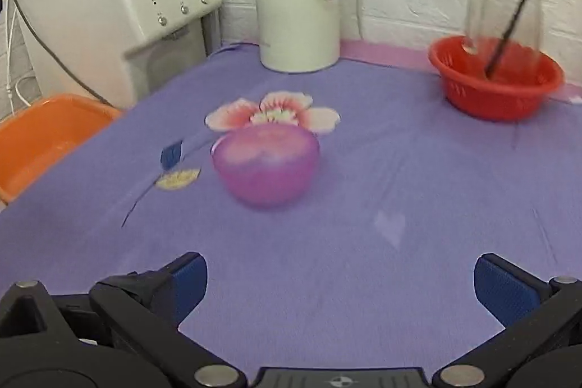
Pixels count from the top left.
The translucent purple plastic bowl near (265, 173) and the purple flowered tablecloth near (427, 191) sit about 15.8cm from each other.
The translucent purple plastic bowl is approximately 9.7cm in width.
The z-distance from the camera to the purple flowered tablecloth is 40.7cm.
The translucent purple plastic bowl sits 36.5cm from the camera.
